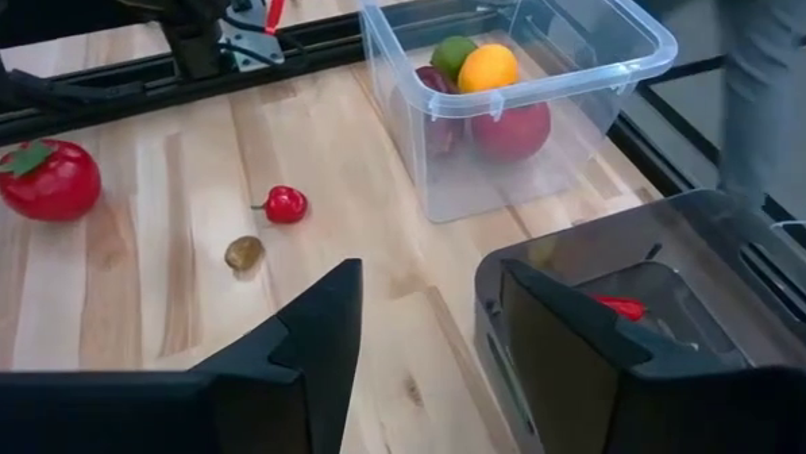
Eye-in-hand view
Considering the small red fruit at pixel x=508, y=138 and the orange fruit at pixel x=490, y=66, the object farther from the gripper's fingertips is the orange fruit.
To avoid the red pepper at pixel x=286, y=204, the gripper should sidestep right.
Toward the orange fruit at pixel x=490, y=66, the red pepper must move in the image in this vertical direction: up.
